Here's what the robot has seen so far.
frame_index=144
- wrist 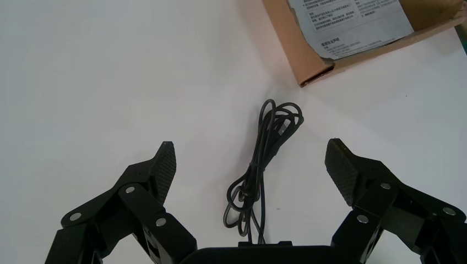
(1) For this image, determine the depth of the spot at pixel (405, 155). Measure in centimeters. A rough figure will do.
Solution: 27 cm
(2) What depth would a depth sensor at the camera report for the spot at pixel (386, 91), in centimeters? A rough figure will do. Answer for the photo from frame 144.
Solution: 27 cm
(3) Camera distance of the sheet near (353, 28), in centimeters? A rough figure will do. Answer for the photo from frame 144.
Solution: 26 cm
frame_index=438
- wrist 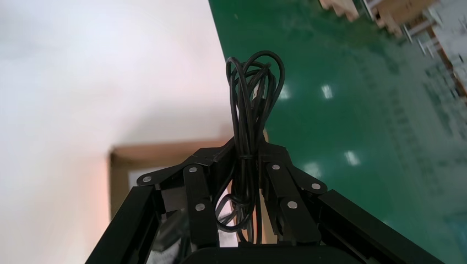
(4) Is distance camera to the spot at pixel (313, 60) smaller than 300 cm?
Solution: yes
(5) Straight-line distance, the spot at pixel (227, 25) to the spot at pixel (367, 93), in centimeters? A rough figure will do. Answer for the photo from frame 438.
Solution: 143 cm
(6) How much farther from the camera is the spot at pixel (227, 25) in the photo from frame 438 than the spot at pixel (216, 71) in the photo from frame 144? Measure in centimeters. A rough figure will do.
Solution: 131 cm
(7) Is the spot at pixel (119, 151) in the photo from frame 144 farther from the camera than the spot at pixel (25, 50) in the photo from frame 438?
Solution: no
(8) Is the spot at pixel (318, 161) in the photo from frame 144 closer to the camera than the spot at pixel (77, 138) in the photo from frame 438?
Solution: yes
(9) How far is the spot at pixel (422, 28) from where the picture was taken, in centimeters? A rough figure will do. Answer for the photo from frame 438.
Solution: 290 cm
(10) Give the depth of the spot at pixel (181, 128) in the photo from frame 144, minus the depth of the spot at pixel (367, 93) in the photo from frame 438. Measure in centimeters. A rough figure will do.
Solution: -196 cm
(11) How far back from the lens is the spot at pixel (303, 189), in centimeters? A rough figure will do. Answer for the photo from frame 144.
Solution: 23 cm
